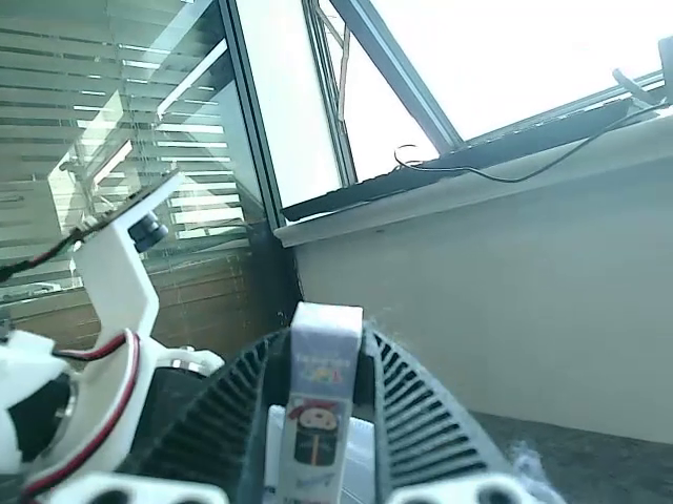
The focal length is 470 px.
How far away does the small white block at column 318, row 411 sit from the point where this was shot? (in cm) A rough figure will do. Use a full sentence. Looking through the camera, the small white block at column 318, row 411 is about 12 centimetres away.
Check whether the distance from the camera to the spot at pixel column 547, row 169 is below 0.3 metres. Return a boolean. False
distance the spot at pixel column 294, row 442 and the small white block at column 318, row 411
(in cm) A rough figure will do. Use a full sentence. distance from the spot at pixel column 294, row 442 to the small white block at column 318, row 411 is roughly 1 centimetre
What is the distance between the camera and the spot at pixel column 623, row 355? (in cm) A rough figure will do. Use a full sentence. The distance from the camera to the spot at pixel column 623, row 355 is 42 centimetres.
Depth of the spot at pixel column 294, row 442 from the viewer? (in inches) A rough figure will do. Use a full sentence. The spot at pixel column 294, row 442 is at a depth of 5 inches.
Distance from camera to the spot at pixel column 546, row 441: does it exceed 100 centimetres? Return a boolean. False
